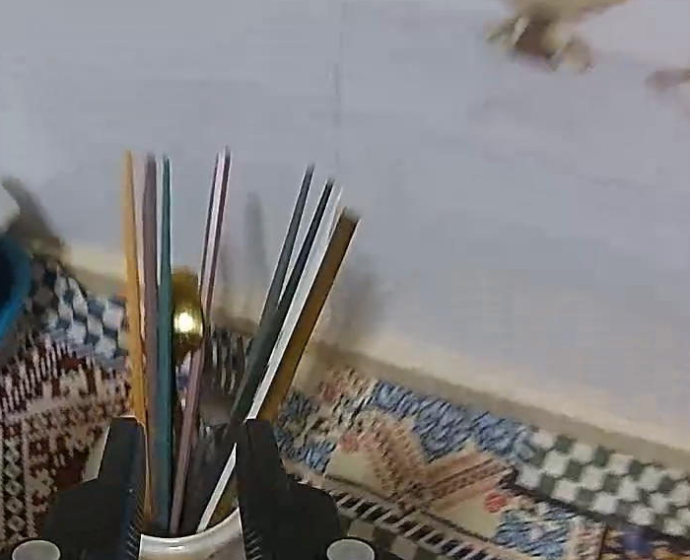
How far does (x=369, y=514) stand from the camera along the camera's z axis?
359 mm

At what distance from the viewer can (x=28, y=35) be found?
0.337 metres

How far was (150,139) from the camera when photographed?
36.6cm

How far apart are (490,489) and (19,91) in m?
0.424

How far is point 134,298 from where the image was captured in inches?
11.29

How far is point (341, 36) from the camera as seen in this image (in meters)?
0.284

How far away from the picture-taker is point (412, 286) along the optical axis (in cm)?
37.4

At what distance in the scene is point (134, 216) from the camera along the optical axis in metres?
0.282

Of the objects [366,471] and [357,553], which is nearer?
[357,553]

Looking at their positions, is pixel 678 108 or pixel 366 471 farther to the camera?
pixel 366 471

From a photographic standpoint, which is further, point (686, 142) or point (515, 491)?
point (515, 491)

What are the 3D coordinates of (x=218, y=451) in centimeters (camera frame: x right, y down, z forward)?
(-6.1, 8.6, 29.2)

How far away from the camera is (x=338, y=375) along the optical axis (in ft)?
1.372

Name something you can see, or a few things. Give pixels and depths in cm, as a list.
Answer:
- white cup (190, 551): 24.9 cm
- brown chopstick (318, 300): 27.2 cm
- orange chopstick (133, 290): 28.6 cm

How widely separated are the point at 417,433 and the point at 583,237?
16.9 cm

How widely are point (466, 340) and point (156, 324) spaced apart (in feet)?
0.652

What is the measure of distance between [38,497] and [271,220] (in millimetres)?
240

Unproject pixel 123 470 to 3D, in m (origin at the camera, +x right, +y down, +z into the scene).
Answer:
(-0.037, 0.033, 0.097)
